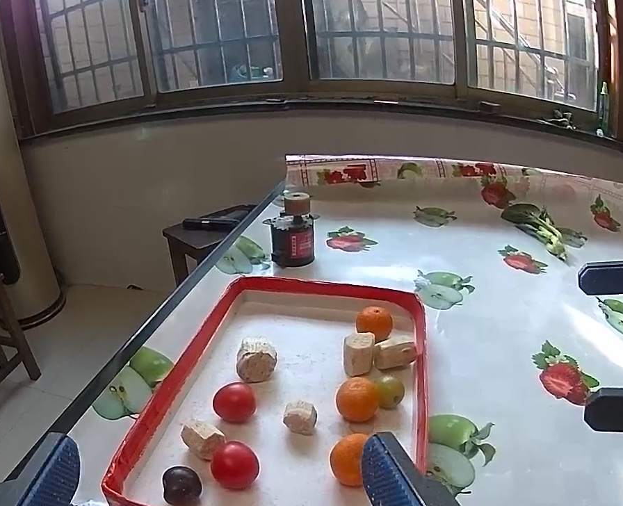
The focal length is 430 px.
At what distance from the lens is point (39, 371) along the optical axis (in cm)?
144.1

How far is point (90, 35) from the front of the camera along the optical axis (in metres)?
1.743

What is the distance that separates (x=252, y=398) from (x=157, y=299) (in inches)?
70.10

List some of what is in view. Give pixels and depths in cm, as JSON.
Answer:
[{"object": "fruit-print tablecloth", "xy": [553, 311], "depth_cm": 47.2}, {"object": "cork lid", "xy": [296, 203], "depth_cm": 54.7}, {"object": "green grape", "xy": [389, 388], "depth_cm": 33.0}, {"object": "red-rimmed tray", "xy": [165, 398], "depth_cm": 31.3}, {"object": "dark plum", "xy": [182, 484], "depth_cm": 23.7}]

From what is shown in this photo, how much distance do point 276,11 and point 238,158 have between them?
0.633m

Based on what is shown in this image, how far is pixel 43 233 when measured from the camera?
1.970m

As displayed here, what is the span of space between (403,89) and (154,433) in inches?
61.53

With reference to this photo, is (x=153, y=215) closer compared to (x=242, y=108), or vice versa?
(x=242, y=108)

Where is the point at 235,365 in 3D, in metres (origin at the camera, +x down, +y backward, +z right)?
(0.104, -0.383, -0.070)

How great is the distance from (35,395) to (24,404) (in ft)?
0.199

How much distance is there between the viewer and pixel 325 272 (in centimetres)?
56.0

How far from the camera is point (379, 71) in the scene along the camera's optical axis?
1.635 m

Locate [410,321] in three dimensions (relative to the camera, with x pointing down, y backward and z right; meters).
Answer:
(0.070, -0.449, 0.108)

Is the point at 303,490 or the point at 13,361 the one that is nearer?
the point at 303,490

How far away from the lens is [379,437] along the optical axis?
0.357 feet

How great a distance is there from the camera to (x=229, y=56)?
1.715m

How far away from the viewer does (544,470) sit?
271 mm

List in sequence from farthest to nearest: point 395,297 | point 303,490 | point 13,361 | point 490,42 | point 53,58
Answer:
point 53,58
point 490,42
point 13,361
point 395,297
point 303,490
